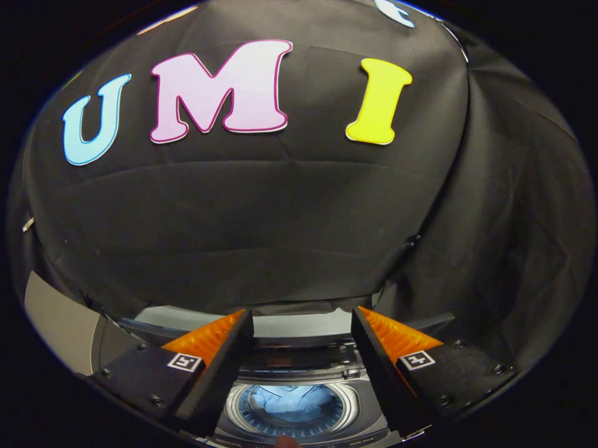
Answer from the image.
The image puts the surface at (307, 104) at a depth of 40.8 cm.
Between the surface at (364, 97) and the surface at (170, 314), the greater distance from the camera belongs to the surface at (170, 314).
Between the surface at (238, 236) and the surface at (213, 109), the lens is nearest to the surface at (213, 109).
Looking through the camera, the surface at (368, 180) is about 56.4 cm away.
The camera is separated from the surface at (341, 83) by 37.5 cm.
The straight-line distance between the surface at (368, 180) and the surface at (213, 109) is 47.6 cm.
